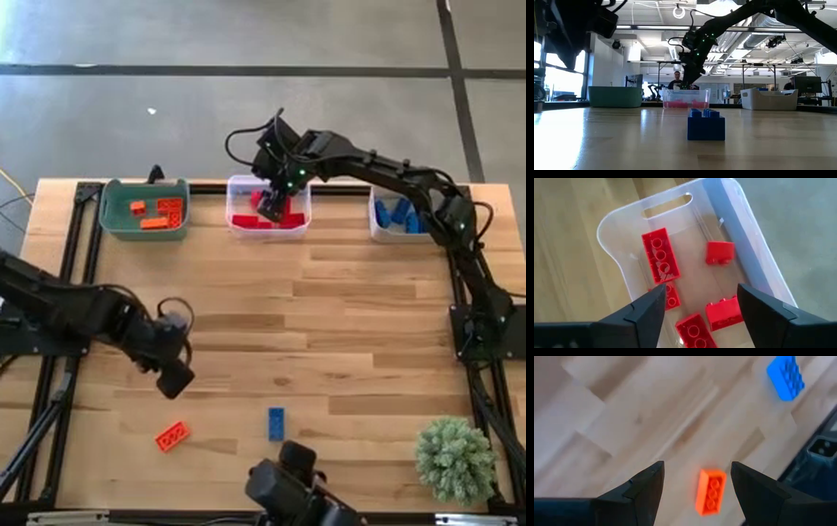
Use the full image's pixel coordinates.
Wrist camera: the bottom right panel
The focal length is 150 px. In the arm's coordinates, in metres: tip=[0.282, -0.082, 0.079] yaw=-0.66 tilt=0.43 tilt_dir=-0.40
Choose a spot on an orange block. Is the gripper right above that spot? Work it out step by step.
Orange block: at (711, 491)
Spot straight below the gripper: (663, 440)
Error right in the image ~ 0.063 m
Error up in the image ~ -0.079 m
Image right, in the arm's axes = (cos(yaw), sin(yaw)) = (cos(-0.66), sin(-0.66)) = (0.790, -0.613)
Image up, in the arm's axes = (-sin(yaw), cos(yaw)) = (0.613, 0.790)
Move = error right * image right + error up * image up = 0.063 * (0.790, -0.613) + (-0.079) * (0.613, 0.790) = (0.001, -0.101) m
Goal = tip + move = (0.282, -0.082) + (0.001, -0.101) = (0.283, -0.183) m
Distance to move = sqrt(0.001**2 + (-0.101)**2) = 0.101 m
Lined up (within 0.02 m)? 0.101 >= 0.02, so no
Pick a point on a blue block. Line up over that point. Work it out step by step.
Blue block: at (786, 376)
Spot straight below the gripper: (663, 440)
Error right in the image ~ 0.185 m
Error up in the image ~ 0.085 m
Image right, in the arm's axes = (cos(yaw), sin(yaw)) = (cos(-0.66), sin(-0.66)) = (0.790, -0.613)
Image up, in the arm's axes = (-sin(yaw), cos(yaw)) = (0.613, 0.790)
Move = error right * image right + error up * image up = 0.185 * (0.790, -0.613) + 0.085 * (0.613, 0.790) = (0.198, -0.046) m
Goal = tip + move = (0.282, -0.082) + (0.198, -0.046) = (0.480, -0.128) m
Distance to move = sqrt(0.198**2 + (-0.046)**2) = 0.203 m
Lined up to begin with (within 0.02 m)? 0.203 >= 0.02, so no
